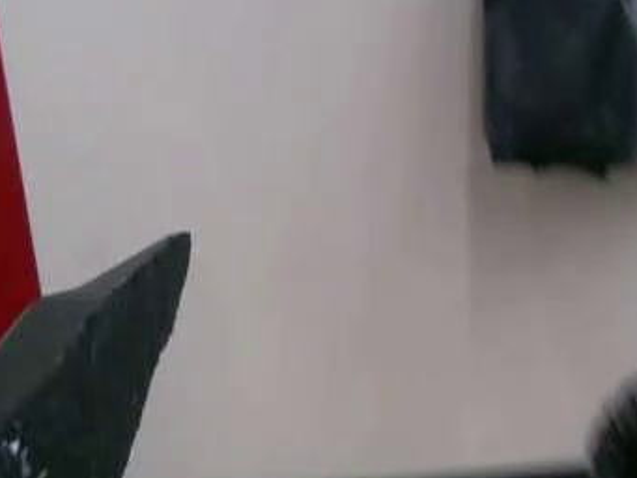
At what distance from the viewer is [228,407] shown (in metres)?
0.684

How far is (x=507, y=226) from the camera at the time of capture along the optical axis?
0.636 m

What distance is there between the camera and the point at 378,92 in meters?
0.597

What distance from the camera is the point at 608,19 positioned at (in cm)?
48.0

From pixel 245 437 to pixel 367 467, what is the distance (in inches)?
5.70

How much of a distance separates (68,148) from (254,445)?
0.309 metres

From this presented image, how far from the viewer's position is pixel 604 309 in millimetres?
660

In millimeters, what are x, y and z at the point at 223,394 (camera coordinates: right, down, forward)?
(-102, 130, 679)

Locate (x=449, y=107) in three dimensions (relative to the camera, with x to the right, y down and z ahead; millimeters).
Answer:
(134, -100, 602)

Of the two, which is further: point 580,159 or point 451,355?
point 451,355

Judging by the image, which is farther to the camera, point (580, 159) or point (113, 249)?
point (113, 249)

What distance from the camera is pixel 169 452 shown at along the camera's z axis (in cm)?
69.6

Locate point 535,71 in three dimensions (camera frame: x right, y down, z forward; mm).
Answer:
(187, -108, 504)

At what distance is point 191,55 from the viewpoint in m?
0.587

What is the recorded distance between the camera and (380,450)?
0.704 meters

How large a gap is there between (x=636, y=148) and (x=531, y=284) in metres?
0.181

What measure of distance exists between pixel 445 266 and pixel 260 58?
9.91 inches

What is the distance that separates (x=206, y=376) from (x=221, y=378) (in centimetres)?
1.6

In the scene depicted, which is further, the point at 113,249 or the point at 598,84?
the point at 113,249

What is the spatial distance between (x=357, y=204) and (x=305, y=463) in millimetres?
244

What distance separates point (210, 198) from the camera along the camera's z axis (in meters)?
0.623
